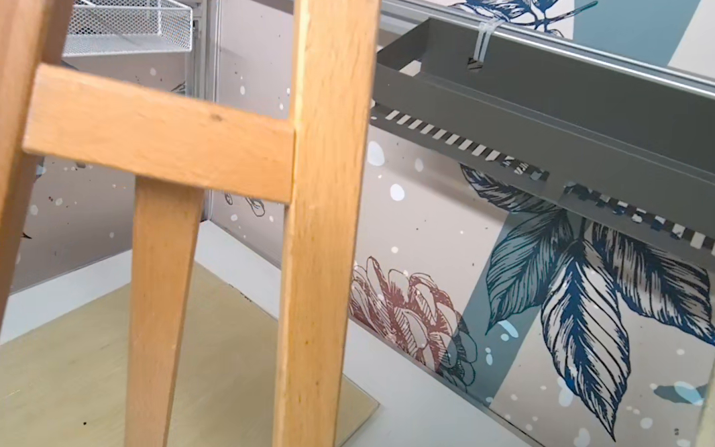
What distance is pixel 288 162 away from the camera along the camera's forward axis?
108mm

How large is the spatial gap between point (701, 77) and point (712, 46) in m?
0.04

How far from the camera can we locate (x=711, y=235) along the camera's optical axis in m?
0.36

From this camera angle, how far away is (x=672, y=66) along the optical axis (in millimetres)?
489

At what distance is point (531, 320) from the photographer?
0.62 m

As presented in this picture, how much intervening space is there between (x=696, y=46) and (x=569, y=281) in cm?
24.6

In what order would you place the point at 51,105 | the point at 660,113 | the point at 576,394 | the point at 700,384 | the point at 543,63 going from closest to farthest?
the point at 51,105
the point at 660,113
the point at 543,63
the point at 700,384
the point at 576,394

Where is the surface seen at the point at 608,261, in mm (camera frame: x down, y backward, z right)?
(45, -556, 281)

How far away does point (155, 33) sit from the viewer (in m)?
0.66

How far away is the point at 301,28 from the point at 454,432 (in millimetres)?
586

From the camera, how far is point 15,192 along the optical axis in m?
0.10

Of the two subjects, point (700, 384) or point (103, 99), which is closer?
point (103, 99)

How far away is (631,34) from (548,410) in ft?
1.40

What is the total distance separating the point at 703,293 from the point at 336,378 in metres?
0.54

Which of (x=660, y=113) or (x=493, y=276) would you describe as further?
(x=493, y=276)

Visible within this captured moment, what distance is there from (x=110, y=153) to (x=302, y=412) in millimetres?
80

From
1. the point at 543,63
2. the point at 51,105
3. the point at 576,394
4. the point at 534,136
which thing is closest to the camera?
the point at 51,105

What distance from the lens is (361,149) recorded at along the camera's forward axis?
0.11 meters

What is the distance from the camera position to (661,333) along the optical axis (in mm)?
544

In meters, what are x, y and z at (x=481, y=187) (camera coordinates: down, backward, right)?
(-0.039, -0.614, 0.154)

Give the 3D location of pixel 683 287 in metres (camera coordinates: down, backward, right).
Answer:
(0.068, -0.523, 0.341)

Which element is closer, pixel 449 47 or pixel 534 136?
pixel 534 136

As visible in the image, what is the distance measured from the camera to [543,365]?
0.62m
